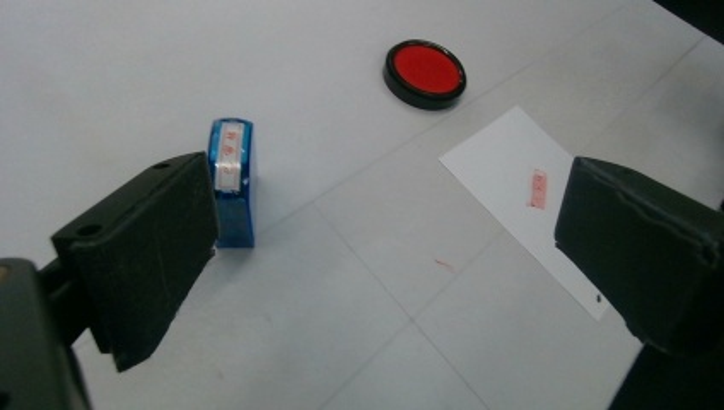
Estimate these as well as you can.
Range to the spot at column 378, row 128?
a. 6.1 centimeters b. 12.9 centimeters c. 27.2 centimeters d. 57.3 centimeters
c. 27.2 centimeters
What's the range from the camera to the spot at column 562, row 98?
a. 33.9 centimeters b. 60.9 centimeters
a. 33.9 centimeters
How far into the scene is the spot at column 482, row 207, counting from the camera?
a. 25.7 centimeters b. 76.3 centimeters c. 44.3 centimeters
a. 25.7 centimeters
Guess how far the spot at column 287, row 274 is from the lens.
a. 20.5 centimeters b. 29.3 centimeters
a. 20.5 centimeters
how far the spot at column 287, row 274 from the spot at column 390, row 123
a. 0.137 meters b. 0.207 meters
a. 0.137 meters
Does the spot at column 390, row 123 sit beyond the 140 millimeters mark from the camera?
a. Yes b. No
a. Yes
